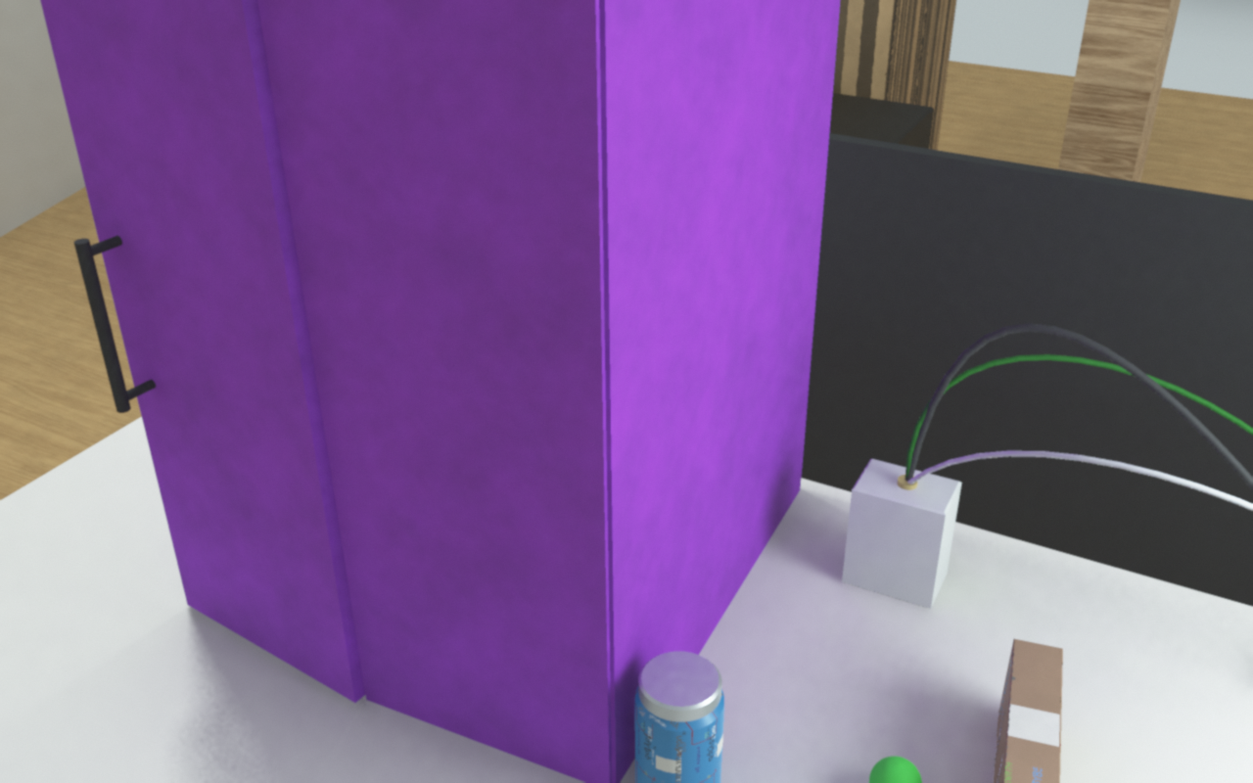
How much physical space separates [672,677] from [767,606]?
0.880 ft

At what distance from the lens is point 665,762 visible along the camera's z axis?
89.0 cm

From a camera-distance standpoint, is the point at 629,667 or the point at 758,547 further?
the point at 758,547

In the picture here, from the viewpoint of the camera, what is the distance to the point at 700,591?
1.045m

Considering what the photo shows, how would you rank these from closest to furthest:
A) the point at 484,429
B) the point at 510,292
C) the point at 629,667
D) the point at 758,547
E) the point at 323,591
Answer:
the point at 510,292 < the point at 484,429 < the point at 629,667 < the point at 323,591 < the point at 758,547

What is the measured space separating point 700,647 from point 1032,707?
0.293 metres

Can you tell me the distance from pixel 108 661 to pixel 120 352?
212.3 cm

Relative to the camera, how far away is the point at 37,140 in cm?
376.5

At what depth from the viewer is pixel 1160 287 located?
1297mm

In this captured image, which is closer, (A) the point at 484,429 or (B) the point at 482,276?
(B) the point at 482,276

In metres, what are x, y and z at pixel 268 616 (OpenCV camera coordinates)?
(-0.310, 0.195, 1.055)

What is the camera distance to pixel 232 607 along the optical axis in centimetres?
108.8

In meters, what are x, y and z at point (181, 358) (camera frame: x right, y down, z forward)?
(-0.350, -0.026, 0.956)

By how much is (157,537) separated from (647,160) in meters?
0.752

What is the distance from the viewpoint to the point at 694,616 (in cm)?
104.5

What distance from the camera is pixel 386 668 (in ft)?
3.295

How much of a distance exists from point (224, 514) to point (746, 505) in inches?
18.05

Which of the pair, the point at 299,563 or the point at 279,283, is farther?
the point at 299,563

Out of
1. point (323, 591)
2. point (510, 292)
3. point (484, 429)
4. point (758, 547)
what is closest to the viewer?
point (510, 292)

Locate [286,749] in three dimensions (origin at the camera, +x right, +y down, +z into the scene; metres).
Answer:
(-0.277, 0.291, 0.990)

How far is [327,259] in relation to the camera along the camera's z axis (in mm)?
818

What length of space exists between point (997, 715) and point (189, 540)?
0.716 metres

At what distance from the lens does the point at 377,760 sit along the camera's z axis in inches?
38.53
